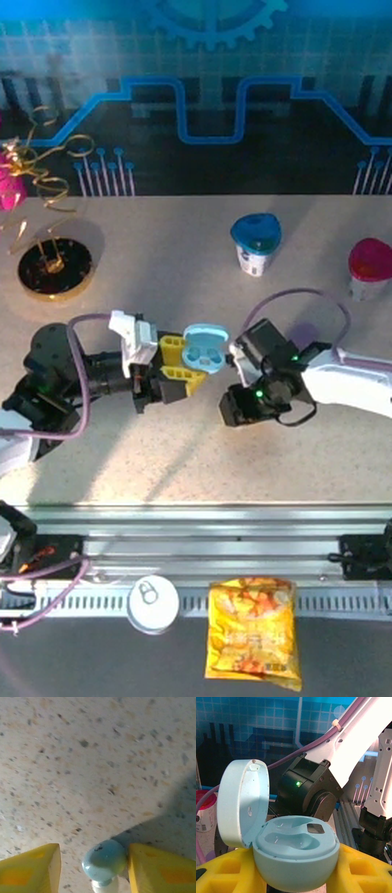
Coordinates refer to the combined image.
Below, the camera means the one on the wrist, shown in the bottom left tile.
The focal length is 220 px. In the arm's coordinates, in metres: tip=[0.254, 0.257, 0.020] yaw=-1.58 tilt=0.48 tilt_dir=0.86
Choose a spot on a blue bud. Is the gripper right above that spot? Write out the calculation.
Blue bud: at (103, 859)
Going straight down, the gripper lands at: (94, 854)
Offset right in the picture ≈ 0.005 m
Offset up in the picture ≈ -0.001 m
Picture right, in the arm's axes = (cos(yaw), sin(yaw)) = (cos(-1.58), sin(-1.58)) = (-0.009, -1.000)
Picture up, in the arm's axes = (-sin(yaw), cos(yaw)) = (1.000, -0.009)
Move = offset right · picture right + offset up · picture up = 0.005 · (-0.009, -1.000) + (-0.001) · (1.000, -0.009) = (-0.001, -0.005) m
Goal = tip + move = (0.254, 0.257) + (-0.001, -0.005) = (0.253, 0.252) m
Distance to move = √((-0.001)² + (-0.005)²) = 0.005 m
Lined up (within 0.02 m)? 0.005 < 0.02, so yes
